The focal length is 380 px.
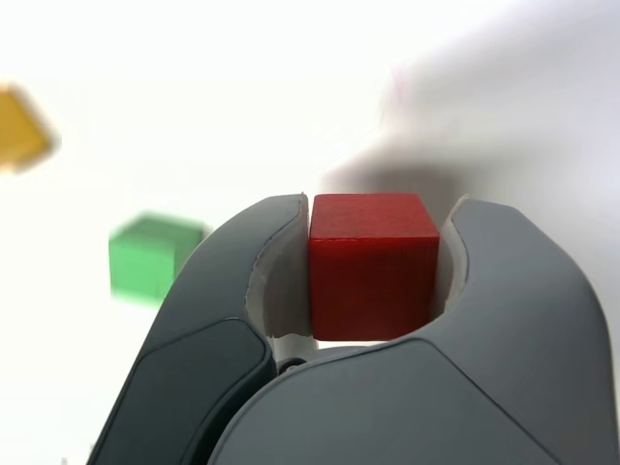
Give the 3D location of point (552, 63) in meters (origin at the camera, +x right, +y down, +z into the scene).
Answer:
(0.120, -0.083, 0.183)

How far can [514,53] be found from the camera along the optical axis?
0.183m

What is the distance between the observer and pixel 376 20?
18.5cm

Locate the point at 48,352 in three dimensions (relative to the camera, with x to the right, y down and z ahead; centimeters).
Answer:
(-21.4, 9.9, 31.0)

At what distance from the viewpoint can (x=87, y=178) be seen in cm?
24.1

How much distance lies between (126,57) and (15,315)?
0.747 feet

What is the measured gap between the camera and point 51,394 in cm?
33.1

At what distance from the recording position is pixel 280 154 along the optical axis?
0.716 feet

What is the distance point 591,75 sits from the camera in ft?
0.599

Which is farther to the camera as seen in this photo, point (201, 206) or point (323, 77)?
point (201, 206)

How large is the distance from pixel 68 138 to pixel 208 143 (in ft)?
0.297

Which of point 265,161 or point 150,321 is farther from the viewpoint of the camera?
point 150,321

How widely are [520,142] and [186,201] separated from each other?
0.195 metres

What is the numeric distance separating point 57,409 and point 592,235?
43.8 cm

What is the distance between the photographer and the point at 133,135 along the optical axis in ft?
0.738

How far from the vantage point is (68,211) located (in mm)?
252

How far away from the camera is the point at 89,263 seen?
268 millimetres

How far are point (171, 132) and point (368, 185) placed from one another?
119mm

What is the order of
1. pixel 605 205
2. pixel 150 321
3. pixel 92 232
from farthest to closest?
pixel 150 321 > pixel 92 232 > pixel 605 205

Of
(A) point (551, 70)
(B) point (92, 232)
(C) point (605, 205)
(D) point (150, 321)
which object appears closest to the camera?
(A) point (551, 70)

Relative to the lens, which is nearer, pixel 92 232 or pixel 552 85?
pixel 552 85

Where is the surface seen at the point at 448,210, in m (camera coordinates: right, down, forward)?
(0.082, -0.013, 0.219)
